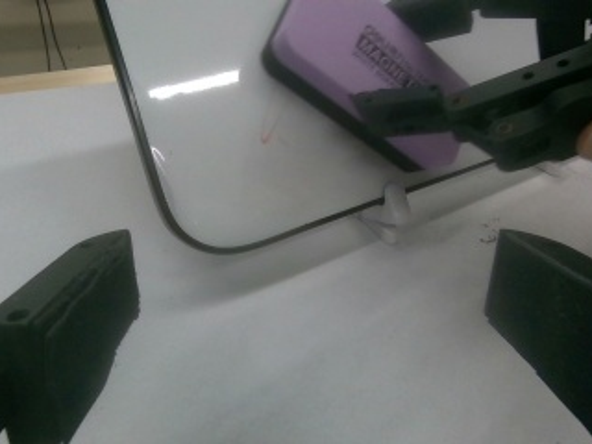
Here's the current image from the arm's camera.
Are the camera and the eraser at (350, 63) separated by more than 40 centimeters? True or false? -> false
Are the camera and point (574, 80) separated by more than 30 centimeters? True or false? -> false
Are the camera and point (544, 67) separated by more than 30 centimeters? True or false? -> false
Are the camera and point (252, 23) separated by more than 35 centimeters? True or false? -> false
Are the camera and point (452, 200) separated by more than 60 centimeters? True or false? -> false
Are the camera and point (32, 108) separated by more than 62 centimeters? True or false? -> false
